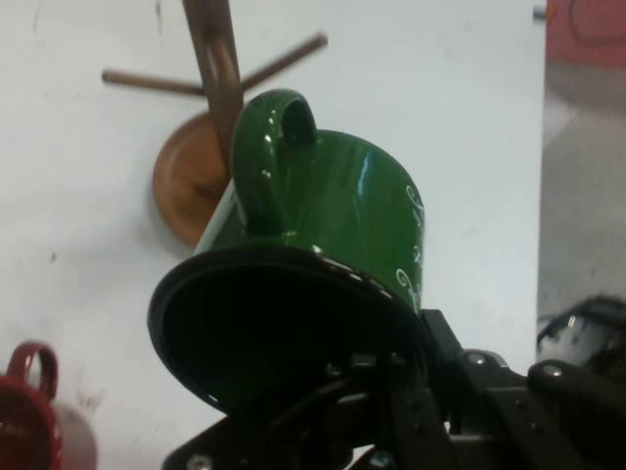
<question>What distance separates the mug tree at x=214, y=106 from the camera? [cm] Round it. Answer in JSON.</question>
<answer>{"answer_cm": 39}</answer>
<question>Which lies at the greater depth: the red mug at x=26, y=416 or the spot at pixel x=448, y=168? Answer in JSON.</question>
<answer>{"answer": "spot at pixel x=448, y=168"}</answer>
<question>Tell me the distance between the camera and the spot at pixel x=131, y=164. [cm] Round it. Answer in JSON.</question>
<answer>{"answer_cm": 53}</answer>
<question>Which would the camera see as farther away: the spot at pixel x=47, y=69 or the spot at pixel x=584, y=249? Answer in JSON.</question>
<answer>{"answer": "spot at pixel x=584, y=249"}</answer>
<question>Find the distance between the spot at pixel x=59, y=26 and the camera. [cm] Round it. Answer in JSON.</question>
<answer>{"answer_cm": 58}</answer>
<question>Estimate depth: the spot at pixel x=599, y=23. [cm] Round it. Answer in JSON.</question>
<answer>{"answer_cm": 118}</answer>
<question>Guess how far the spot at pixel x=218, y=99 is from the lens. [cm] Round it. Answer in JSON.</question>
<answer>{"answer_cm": 38}</answer>
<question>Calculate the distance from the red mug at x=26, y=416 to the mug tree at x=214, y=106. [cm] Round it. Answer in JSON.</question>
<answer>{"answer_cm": 26}</answer>
